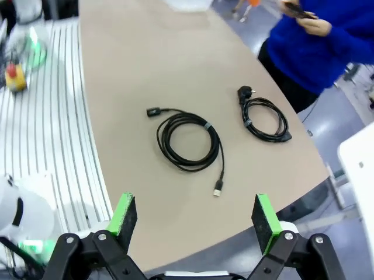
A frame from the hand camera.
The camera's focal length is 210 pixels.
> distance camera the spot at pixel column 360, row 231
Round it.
1.51 metres.
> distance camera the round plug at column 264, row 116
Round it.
0.59 metres.
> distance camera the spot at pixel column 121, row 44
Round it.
0.60 metres.
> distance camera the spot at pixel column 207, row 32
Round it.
0.73 metres.
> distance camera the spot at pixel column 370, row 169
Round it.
0.65 metres.
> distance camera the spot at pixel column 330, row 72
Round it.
0.69 metres.
